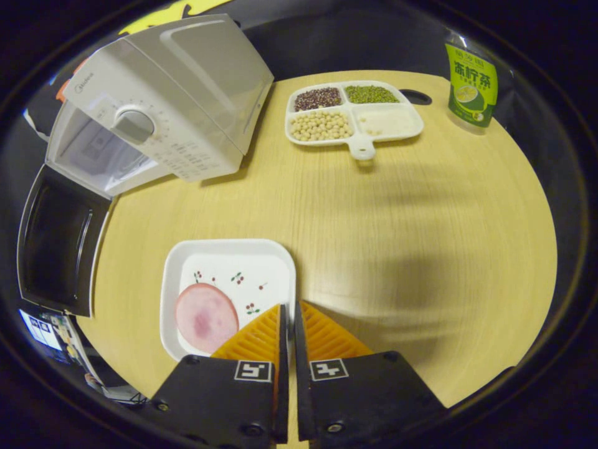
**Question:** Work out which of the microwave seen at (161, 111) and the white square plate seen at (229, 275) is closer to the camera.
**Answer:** The microwave

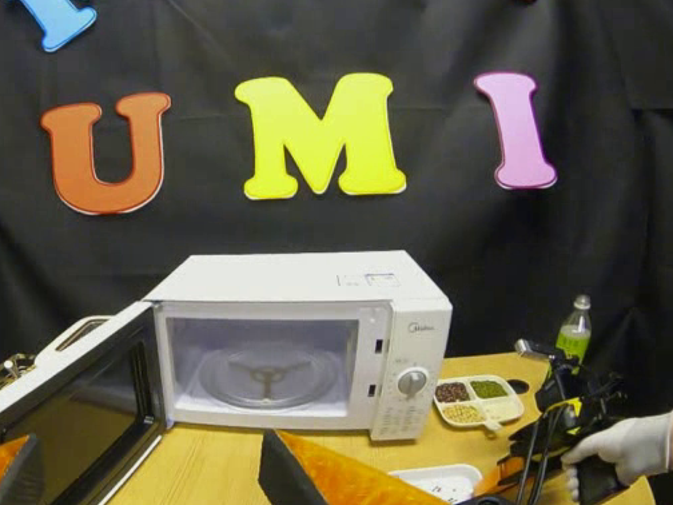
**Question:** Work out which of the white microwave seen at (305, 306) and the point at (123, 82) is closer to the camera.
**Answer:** The white microwave seen at (305, 306)

